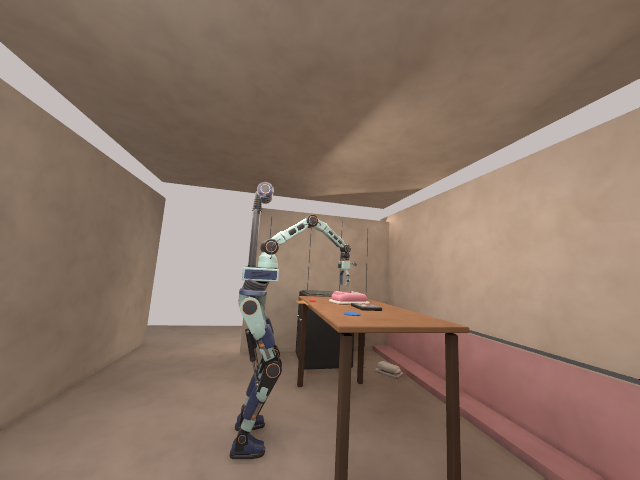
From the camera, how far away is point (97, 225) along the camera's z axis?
6.838 ft

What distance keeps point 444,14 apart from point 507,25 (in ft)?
0.995

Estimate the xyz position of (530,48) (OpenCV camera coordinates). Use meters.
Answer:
(1.040, -0.946, 1.188)

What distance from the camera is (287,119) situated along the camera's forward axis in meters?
1.850

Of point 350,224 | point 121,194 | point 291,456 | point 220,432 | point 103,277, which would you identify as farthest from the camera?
point 350,224

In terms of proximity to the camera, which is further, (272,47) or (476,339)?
(476,339)

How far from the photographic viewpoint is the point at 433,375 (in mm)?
2436

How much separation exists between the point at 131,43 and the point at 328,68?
1.059m

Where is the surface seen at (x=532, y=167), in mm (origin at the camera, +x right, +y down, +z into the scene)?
(1509, -515, 1707)

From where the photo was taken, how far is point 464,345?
2.143 meters

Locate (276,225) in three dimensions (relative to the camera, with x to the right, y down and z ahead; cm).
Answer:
(-59.0, -19.7, 326.1)

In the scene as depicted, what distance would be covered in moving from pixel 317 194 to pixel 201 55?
7.757 feet

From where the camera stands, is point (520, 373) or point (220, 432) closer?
point (220, 432)

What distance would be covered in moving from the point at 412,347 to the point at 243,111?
298.6 cm

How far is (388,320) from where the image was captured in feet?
4.204

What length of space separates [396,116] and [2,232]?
2511 mm

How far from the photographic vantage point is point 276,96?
161.2 centimetres

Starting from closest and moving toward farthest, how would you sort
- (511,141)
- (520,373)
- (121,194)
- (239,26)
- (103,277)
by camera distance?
(239,26) < (520,373) < (511,141) < (103,277) < (121,194)

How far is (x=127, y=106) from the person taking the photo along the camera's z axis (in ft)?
5.909

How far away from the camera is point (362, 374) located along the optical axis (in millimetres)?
2291

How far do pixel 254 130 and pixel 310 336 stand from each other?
6.867 ft

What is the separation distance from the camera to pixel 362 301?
191.6cm

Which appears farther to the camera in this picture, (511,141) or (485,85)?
(511,141)
